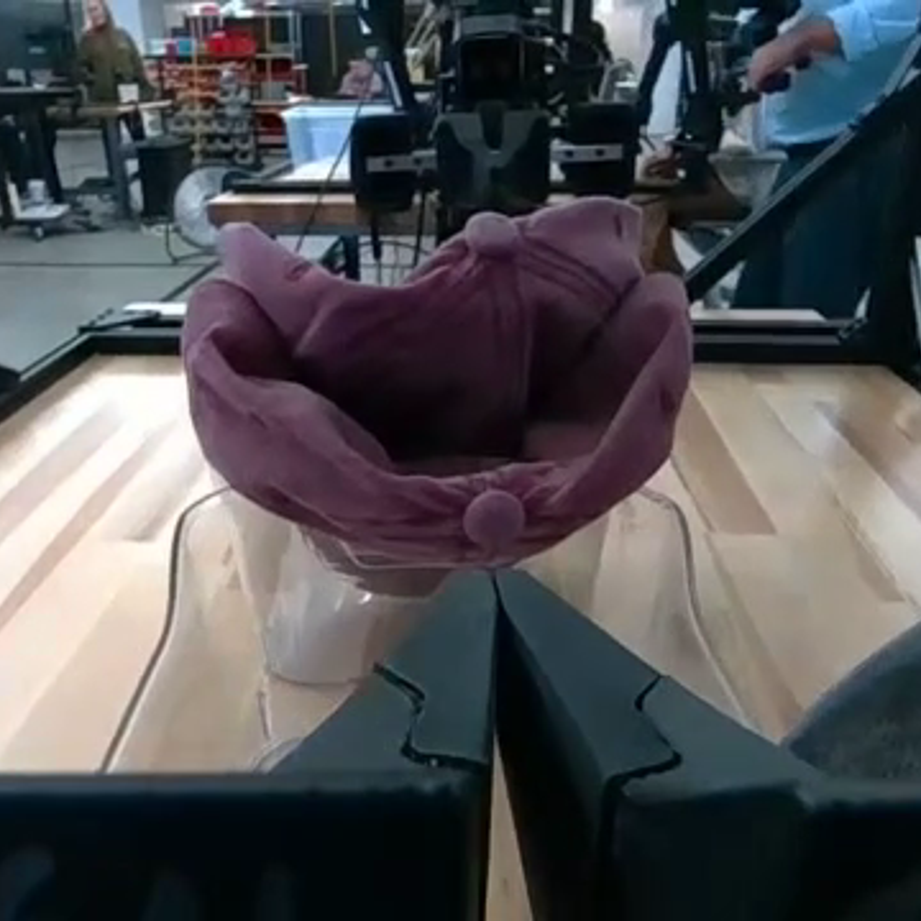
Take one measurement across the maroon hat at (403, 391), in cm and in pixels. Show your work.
Real size ≈ 15.5 cm
Endpoints: (193, 407), (688, 371)
Apparent size = √((688 − 193)² + (407 − 371)²) = 496 px
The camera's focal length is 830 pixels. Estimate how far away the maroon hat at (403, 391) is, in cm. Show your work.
Distance = focal length × real size ÷ apparent size = 830 × 15.5 ÷ 496 = 25.9 cm
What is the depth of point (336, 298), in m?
0.264
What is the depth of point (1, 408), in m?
0.648
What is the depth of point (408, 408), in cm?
28.0
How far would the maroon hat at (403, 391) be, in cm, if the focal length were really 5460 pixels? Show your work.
Distance = focal length × real size ÷ apparent size = 5460 × 15.5 ÷ 496 = 170.6 cm
